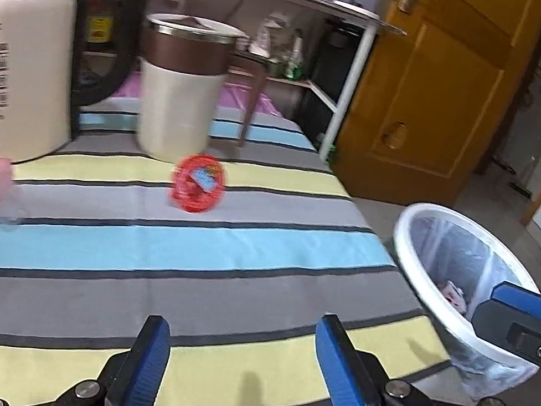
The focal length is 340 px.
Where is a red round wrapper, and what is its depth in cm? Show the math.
Pixel: (197, 182)
Edges: (197, 155), (197, 212)
Apparent size = 212 - 155 = 57 px
Physical size ≈ 4.7 cm
Depth = focal length × physical size / apparent size = 340 × 4.7 / 57 = 28.0 cm
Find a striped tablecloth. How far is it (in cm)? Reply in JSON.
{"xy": [139, 267], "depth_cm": 22.3}
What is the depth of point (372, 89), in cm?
111.1
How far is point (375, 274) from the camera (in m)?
0.281
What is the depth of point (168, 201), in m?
0.283
